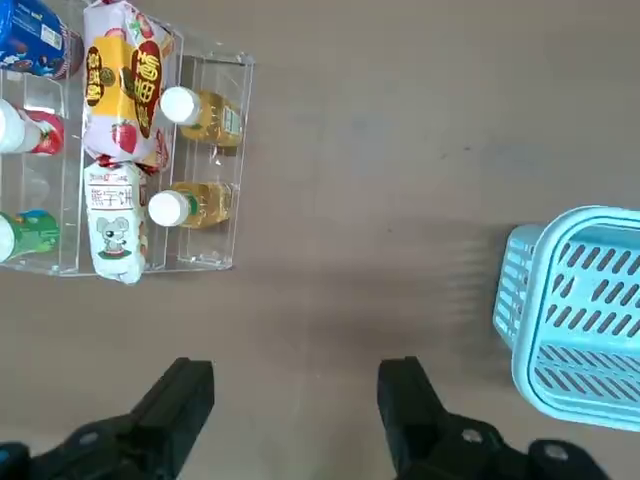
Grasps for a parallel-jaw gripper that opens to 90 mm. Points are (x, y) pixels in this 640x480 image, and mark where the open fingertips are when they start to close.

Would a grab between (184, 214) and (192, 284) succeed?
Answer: No

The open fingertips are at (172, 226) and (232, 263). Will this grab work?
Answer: No

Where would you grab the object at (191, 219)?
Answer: [[176, 172], [183, 243]]

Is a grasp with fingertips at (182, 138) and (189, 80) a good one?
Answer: Yes

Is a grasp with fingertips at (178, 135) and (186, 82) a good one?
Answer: Yes

